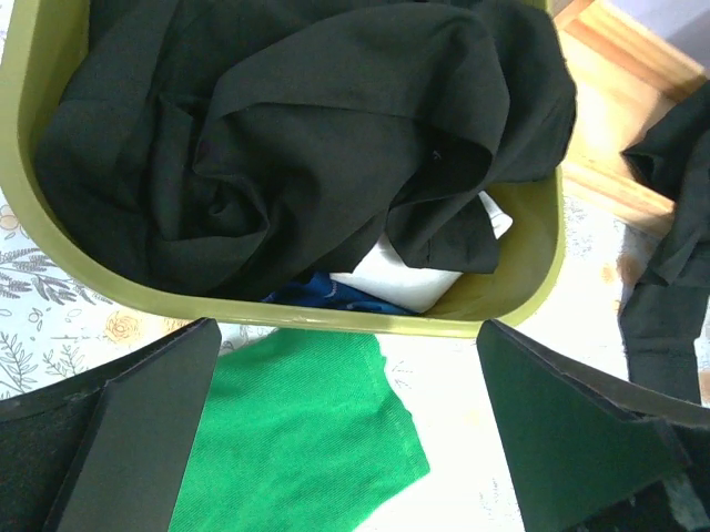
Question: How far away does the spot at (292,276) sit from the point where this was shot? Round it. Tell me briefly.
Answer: The spot at (292,276) sits about 21 cm away.

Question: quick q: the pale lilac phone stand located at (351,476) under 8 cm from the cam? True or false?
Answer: I don't see any pale lilac phone stand in this image.

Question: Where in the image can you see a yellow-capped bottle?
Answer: I don't see the yellow-capped bottle anywhere in the frame.

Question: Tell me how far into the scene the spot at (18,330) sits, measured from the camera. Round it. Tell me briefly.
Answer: The spot at (18,330) sits about 28 cm away.

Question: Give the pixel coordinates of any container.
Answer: (333,317)

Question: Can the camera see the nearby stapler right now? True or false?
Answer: false

